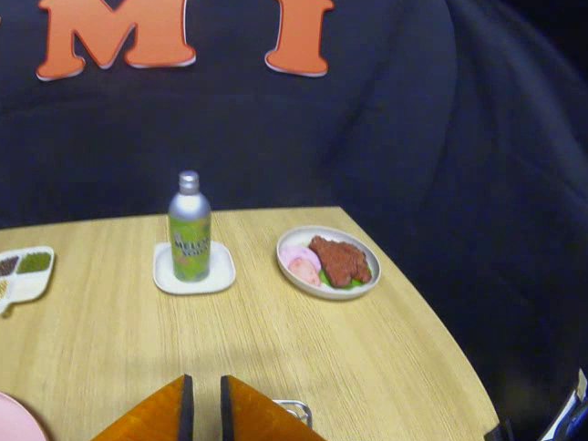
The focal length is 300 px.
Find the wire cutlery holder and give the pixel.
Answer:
(295, 412)

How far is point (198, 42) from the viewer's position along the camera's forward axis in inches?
19.95

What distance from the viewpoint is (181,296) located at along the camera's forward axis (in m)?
0.433

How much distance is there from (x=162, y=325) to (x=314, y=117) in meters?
0.618

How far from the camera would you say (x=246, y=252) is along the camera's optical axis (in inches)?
22.40

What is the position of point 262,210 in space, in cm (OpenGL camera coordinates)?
(-7.8, 2.8, -74.3)

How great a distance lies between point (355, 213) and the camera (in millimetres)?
916

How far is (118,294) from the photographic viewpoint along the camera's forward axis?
0.405m

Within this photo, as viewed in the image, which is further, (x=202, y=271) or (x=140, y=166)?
(x=140, y=166)

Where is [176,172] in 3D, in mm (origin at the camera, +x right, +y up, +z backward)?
(-272, 138, -668)

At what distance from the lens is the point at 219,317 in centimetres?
41.0

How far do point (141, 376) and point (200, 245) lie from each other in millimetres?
232

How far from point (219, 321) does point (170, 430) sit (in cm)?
34.9

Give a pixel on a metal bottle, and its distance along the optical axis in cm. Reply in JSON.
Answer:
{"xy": [190, 230], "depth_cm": 40.3}

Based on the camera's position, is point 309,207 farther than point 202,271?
Yes

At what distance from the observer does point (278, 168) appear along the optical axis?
75.6 centimetres

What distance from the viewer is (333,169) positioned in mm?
810

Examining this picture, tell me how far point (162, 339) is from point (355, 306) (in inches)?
12.51

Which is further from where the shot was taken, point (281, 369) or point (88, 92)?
point (88, 92)
